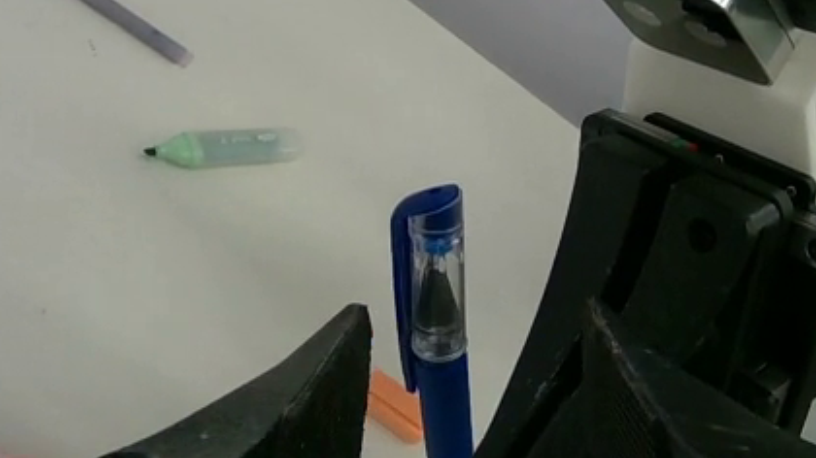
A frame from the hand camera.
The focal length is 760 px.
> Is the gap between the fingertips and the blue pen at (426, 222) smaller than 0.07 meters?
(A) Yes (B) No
A
